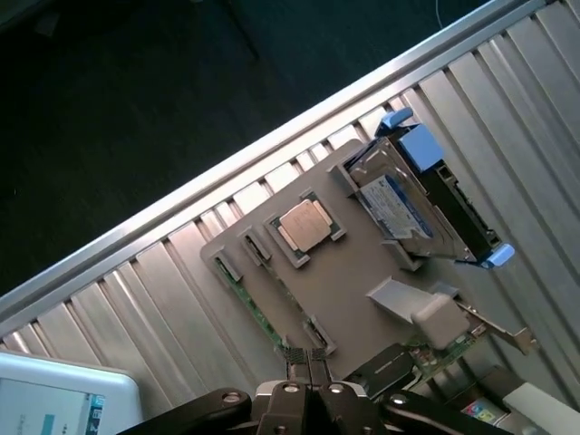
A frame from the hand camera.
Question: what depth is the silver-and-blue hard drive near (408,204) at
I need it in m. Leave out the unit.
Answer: 0.264

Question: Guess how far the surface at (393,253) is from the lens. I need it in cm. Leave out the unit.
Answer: 36.2

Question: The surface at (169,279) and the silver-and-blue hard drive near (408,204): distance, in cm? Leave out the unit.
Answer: 25.3

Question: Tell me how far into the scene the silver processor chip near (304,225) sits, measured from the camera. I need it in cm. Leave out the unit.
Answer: 36.0

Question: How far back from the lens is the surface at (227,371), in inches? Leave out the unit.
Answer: 14.7

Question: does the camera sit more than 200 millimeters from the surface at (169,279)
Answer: yes

